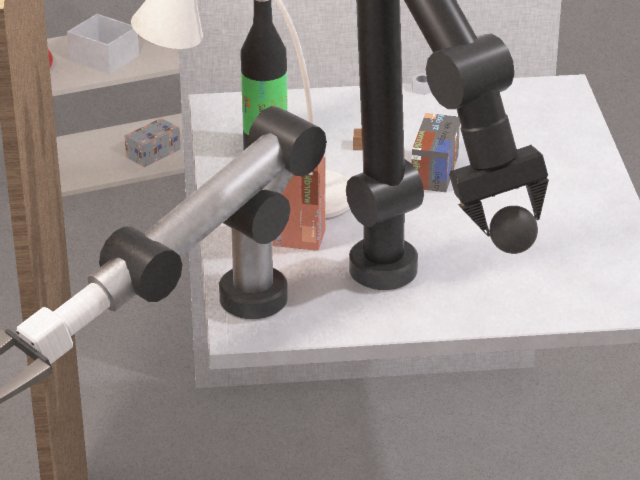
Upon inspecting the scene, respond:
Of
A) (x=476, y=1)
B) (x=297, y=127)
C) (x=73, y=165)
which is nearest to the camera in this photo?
(x=297, y=127)

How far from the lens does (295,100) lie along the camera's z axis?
3375 millimetres

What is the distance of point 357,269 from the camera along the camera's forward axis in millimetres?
2893

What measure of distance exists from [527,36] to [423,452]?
2.901ft

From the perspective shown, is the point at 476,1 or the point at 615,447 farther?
the point at 615,447

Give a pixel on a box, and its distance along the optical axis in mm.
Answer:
[436, 150], 3085 mm

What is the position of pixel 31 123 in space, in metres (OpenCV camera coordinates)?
(-0.425, -0.172, 2.807)

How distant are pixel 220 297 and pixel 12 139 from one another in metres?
0.472

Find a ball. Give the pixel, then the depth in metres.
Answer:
(513,229), 2.578 metres

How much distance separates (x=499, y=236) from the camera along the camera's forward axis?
8.488 feet

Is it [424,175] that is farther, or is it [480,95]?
[424,175]

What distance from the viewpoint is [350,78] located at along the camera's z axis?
12.194ft

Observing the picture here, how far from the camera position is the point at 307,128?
2736 mm

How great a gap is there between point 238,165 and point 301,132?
104 millimetres

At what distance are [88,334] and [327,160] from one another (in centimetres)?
123.6

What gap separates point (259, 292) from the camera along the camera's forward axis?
9.290 ft

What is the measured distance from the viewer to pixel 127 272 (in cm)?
258.4

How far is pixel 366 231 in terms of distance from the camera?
113.27 inches

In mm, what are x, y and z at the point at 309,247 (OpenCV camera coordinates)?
(-16, 12, 2983)
